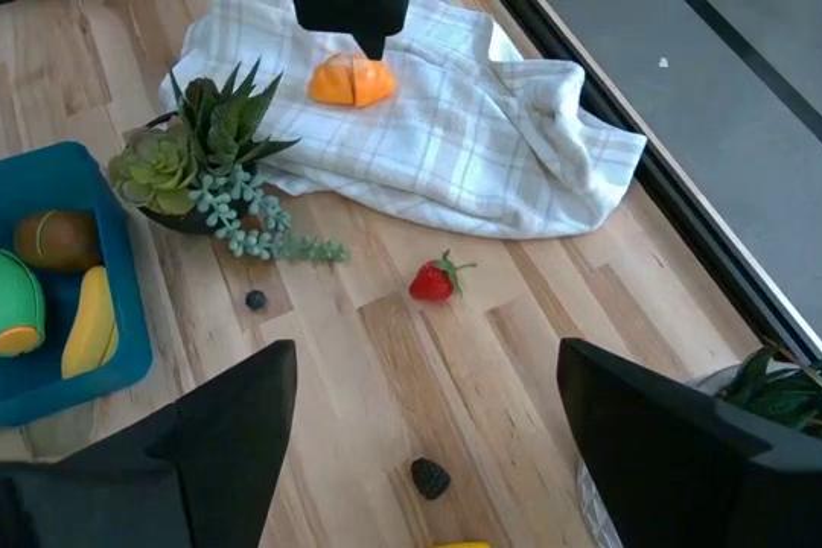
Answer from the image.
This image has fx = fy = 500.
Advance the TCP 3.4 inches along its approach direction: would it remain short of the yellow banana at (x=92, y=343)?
yep
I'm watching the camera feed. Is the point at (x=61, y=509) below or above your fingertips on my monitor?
below
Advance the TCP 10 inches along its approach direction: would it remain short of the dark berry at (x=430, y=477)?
nope
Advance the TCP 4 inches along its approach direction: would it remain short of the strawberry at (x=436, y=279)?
yep
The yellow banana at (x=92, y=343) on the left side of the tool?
yep
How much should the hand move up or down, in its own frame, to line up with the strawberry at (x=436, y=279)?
down 3.0 inches
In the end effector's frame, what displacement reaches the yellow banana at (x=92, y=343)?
left 8.7 inches, then down 4.3 inches, then forward 8.3 inches
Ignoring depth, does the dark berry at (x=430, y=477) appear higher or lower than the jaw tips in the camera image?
lower
